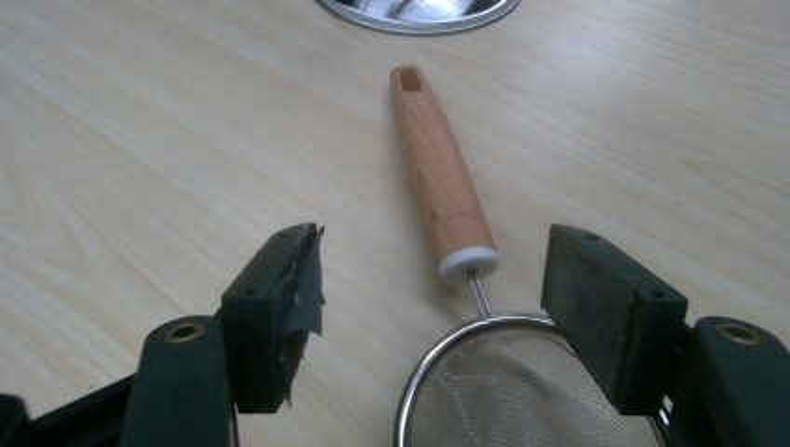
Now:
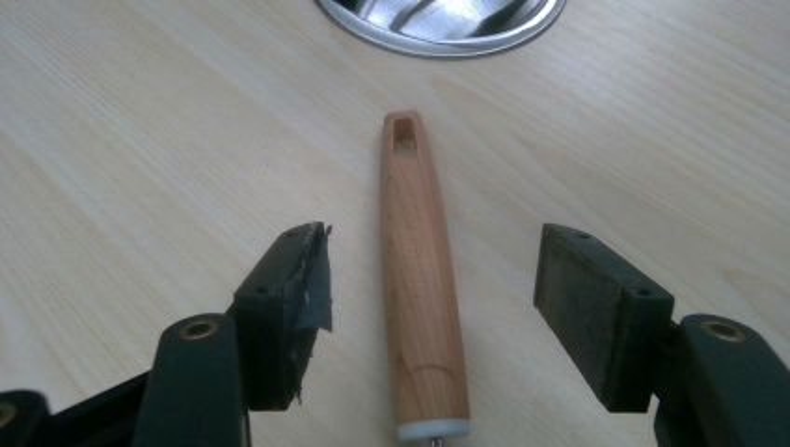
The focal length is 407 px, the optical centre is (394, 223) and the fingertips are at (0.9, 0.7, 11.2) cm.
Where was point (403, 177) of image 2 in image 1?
[414, 102]
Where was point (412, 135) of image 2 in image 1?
[416, 80]
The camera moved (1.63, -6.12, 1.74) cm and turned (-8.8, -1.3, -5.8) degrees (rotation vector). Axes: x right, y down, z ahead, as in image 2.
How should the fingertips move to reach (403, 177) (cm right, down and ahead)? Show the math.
Same point in image 1: (414, 102)
Lens distortion: small
Without the rotation = (414, 102) rotated by (8.8, 1.3, 5.8) degrees = (441, 33)
Shift in y = 33 − 177 = -144 px
Pixels from centre = 33 − 223 = -190 px
Depth = (focal length × move down − pixels from centre × move ahead) ÷ shift = (407 × (-6.12) − (-190) × 1.74) ÷ (-144) = (-2490.84 − (-330.6)) ÷ (-144) = -2160.24 ÷ (-144) = 15.0 cm
Right of the camera = (x − centre x) × depth ÷ focal length = (403 − 394) × 15.0 ÷ 407 = 0.3 cm
Down from the camera = (y − centre y) × depth ÷ focal length = (177 − 223) × 15.0 ÷ 407 = -1.7 cm
Offset = (right, down, depth) − fingertips = (0.3, -1.7, 15.0) − (0.9, 0.7, 11.2) = (-0.6, -2.4, 3.8) cm
Between the fingers? no
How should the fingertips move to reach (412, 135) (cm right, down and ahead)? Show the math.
Same point in image 1: (416, 80)
Lens distortion: small
Without the rotation = (416, 80) rotated by (8.8, 1.3, 5.8) degrees = (446, 9)
Shift in y = 9 − 135 = -126 px
Pixels from centre = 9 − 223 = -214 px
Depth = (focal length × move down − pixels from centre × move ahead) ÷ shift = (407 × (-6.12) − (-214) × 1.74) ÷ (-126) = (-2490.84 − (-372.36)) ÷ (-126) = -2118.48 ÷ (-126) = 16.8 cm
Right of the camera = (x − centre x) × depth ÷ focal length = (412 − 394) × 16.8 ÷ 407 = 0.7 cm
Down from the camera = (y − centre y) × depth ÷ focal length = (135 − 223) × 16.8 ÷ 407 = -3.6 cm
Offset = (right, down, depth) − fingertips = (0.7, -3.6, 16.8) − (0.9, 0.7, 11.2) = (-0.2, -4.3, 5.6) cm
Between the fingers? no
